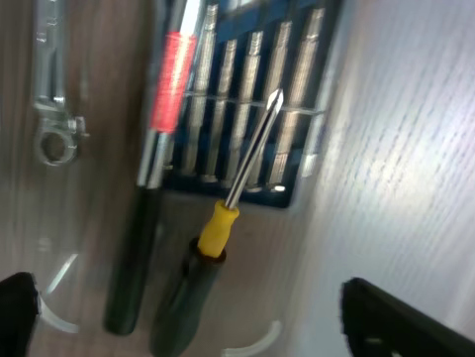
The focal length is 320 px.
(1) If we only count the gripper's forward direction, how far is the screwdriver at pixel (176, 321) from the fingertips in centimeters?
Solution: 5.1 cm
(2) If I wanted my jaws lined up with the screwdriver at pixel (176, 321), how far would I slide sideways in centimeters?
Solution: Left 0.7 cm
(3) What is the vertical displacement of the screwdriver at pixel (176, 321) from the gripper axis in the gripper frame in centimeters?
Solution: Down 7.2 cm
